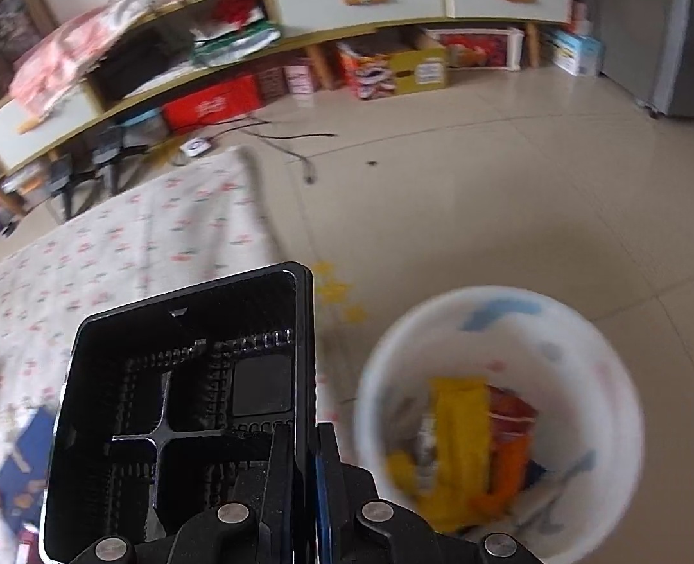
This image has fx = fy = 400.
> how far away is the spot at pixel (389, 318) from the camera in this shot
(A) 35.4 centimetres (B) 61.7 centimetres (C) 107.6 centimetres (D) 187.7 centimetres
B
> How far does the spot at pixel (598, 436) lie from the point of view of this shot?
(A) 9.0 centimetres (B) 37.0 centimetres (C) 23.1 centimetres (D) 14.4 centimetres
C
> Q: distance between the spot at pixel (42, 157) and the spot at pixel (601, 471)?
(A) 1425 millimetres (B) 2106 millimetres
A
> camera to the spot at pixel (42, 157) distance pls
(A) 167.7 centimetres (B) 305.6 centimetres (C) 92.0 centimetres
C
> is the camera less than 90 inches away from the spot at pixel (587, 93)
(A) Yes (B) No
A
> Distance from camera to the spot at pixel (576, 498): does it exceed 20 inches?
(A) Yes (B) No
B
